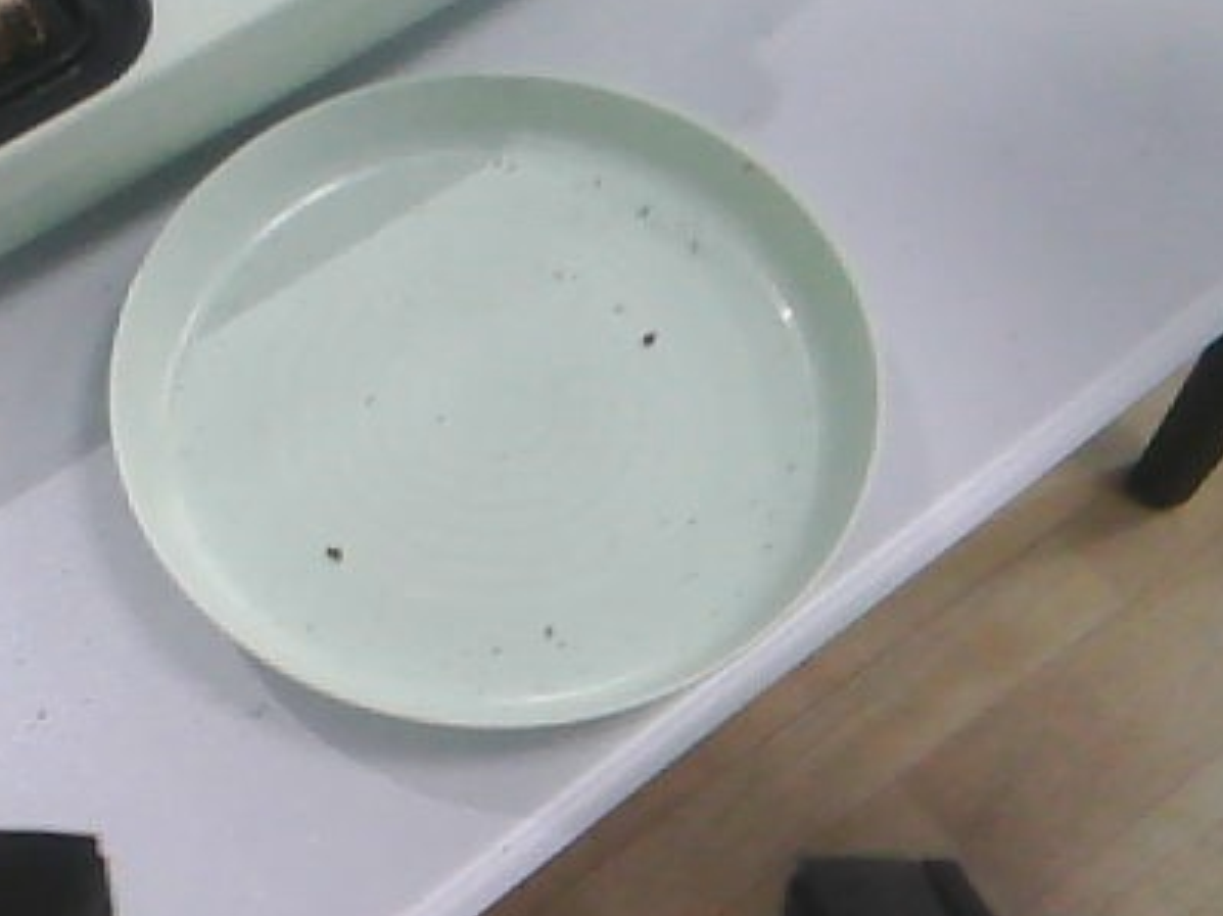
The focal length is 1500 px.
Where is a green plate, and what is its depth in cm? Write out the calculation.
Location: (498, 372)
Edge pixels: (111, 401), (875, 401)
Apparent size = 875 − 111 = 764 px
Physical size ≈ 18.5 cm
Distance from the camera = focal length × physical size ÷ apparent size = 1500 × 18.5 ÷ 764 = 36.3 cm
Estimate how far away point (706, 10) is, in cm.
43.7
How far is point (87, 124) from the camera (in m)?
0.352
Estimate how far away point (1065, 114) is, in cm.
41.9
